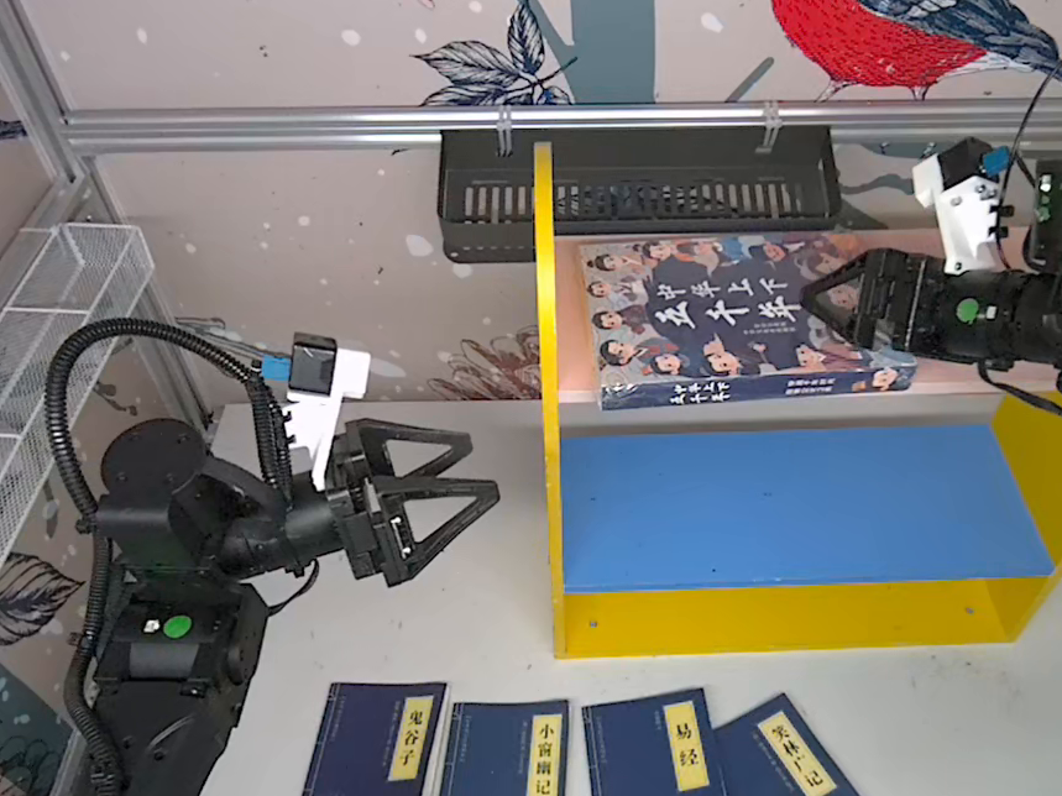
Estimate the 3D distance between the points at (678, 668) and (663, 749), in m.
0.10
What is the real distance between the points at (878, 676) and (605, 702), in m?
0.30
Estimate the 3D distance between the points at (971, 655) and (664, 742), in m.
0.36
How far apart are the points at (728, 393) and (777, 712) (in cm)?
41.5
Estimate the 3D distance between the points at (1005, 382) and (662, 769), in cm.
50.3
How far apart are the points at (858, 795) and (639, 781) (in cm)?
21.1
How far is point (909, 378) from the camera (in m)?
0.67
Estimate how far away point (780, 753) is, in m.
0.90
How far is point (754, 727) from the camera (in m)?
0.92
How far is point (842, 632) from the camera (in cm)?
98.7
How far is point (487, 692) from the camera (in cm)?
96.4
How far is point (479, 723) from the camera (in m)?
0.93
